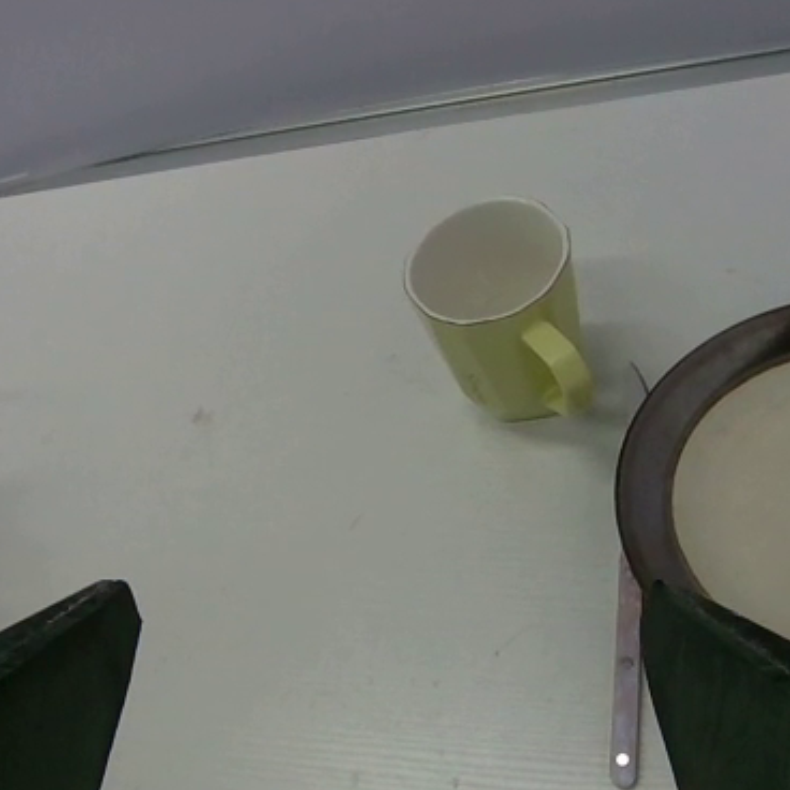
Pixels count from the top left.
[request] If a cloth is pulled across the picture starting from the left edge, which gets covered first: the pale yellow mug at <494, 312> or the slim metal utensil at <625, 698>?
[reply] The pale yellow mug
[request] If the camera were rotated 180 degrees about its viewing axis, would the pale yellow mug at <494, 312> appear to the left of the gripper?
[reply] Yes
